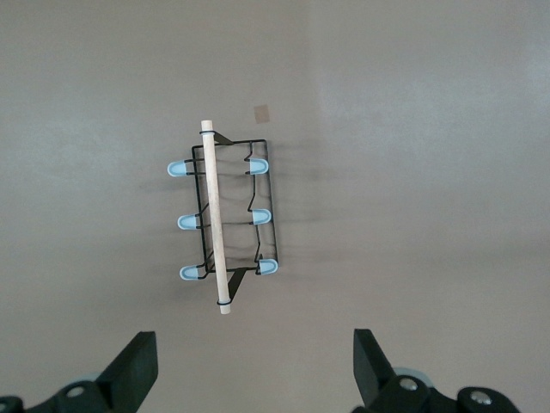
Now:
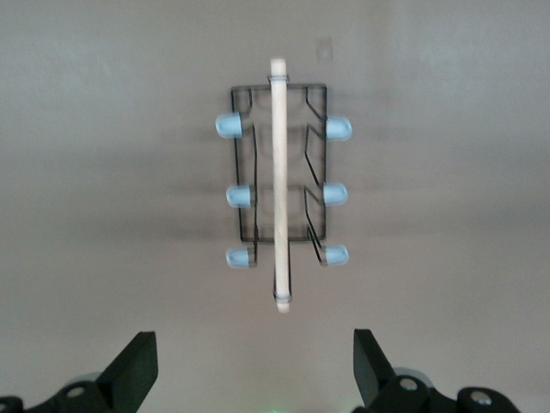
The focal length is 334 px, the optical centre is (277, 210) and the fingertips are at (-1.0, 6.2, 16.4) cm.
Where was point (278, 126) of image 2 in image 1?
[208, 164]
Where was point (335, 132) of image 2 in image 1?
[257, 169]
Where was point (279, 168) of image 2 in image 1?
[212, 195]
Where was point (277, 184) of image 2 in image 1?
[211, 208]
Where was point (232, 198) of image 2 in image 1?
[182, 224]
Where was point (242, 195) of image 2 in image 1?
[190, 221]
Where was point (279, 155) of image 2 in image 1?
[211, 185]
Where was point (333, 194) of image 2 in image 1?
[259, 216]
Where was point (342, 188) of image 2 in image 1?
[267, 212]
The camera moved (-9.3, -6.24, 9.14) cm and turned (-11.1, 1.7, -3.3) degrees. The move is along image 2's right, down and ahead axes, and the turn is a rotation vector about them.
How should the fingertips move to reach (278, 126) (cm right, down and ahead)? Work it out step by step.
Same point in image 1: (208, 164)
Lens distortion: small
Corrected for the turn = (208, 164) rotated by (11.1, -1.7, 3.3) degrees = (199, 90)
Parallax in x = 199 − 278 = -79 px
Pixels from centre = 199 − 277 = -78 px
Depth = (focal length × move right − pixels from centre × move ahead) ÷ parallax = (334 × (-9.3) − (-78) × 9.14) ÷ (-79) = (-3106.2 − (-712.92)) ÷ (-79) = -2393.28 ÷ (-79) = 30.3 cm
Right of the camera = (x − centre x) × depth ÷ focal length = (278 − 277) × 30.3 ÷ 334 = 0.1 cm
Down from the camera = (y − centre y) × depth ÷ focal length = (126 − 210) × 30.3 ÷ 334 = -7.6 cm
From the fingertips = (right, down, depth) − fingertips = (0.1, -7.6, 30.3) − (-1.0, 6.2, 16.4) = (1.1, -13.8, 13.9) cm
Between the fingers? no
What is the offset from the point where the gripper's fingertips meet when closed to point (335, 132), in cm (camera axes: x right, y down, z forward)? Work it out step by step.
Same point in image 1: (257, 169)
Lens distortion: small
Corrected for the turn = (257, 169) rotated by (11.1, -1.7, 3.3) degrees = (250, 99)
Parallax in x = 250 − 335 = -85 px
Pixels from centre = 250 − 277 = -27 px
Depth = (focal length × move right − pixels from centre × move ahead) ÷ parallax = (334 × (-9.3) − (-27) × 9.14) ÷ (-85) = (-3106.2 − (-246.78)) ÷ (-85) = -2859.42 ÷ (-85) = 33.6 cm
Right of the camera = (x − centre x) × depth ÷ focal length = (335 − 277) × 33.6 ÷ 334 = 5.8 cm
Down from the camera = (y − centre y) × depth ÷ focal length = (132 − 210) × 33.6 ÷ 334 = -7.8 cm
From the fingertips = (right, down, depth) − fingertips = (5.8, -7.8, 33.6) − (-1.0, 6.2, 16.4) = (6.8, -14.0, 17.2) cm
Between the fingers? no
